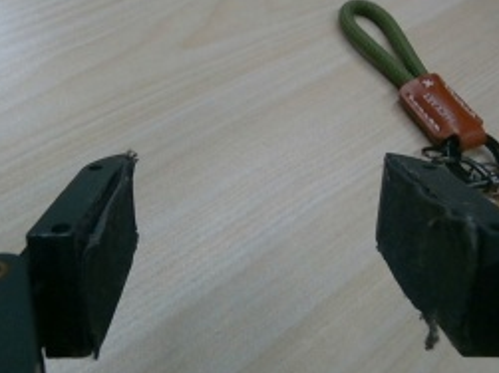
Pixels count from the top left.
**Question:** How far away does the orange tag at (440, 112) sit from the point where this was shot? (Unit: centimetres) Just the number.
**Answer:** 19.0

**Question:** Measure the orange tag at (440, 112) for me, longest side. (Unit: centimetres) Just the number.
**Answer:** 4.1

